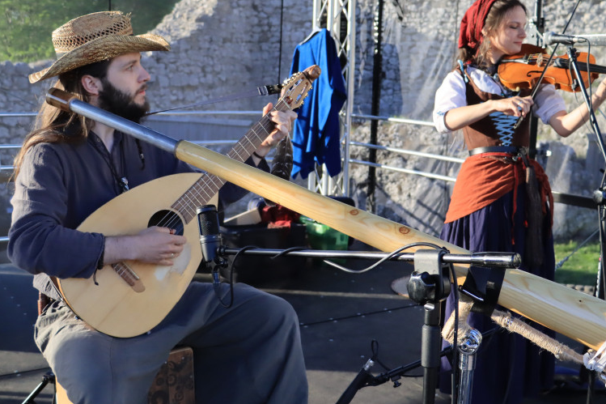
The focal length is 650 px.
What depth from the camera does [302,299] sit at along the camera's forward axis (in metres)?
4.45

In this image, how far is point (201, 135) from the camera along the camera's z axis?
11.1 meters

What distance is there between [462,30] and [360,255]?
6.05 feet

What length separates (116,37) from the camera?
2.31m

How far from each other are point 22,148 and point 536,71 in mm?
2023

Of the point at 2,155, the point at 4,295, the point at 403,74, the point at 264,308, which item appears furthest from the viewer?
the point at 2,155

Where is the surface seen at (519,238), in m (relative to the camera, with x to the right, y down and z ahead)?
(0.92, 0.15, 2.69)

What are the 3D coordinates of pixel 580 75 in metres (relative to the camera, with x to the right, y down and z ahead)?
(1.01, -0.46, 2.30)

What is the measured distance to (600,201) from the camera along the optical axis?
2436 mm

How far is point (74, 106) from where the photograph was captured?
1771 millimetres

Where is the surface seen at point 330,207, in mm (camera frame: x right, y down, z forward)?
(53, 11, 1237)

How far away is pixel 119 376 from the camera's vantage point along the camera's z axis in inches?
73.5

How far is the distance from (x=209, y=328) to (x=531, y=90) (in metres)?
1.68

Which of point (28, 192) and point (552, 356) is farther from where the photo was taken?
point (552, 356)

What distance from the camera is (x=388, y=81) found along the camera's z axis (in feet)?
23.9

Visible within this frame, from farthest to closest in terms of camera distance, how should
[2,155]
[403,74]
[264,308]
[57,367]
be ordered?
[2,155], [403,74], [264,308], [57,367]

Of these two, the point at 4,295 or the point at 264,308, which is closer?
the point at 264,308

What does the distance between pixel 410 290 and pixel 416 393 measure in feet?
6.69

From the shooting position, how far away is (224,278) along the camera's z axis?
2.03 m

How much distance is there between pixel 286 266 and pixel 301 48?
67.4 inches

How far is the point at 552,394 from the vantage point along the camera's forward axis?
3060 mm

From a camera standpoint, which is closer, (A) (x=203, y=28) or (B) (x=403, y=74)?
(B) (x=403, y=74)

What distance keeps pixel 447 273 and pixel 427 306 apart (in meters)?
0.08
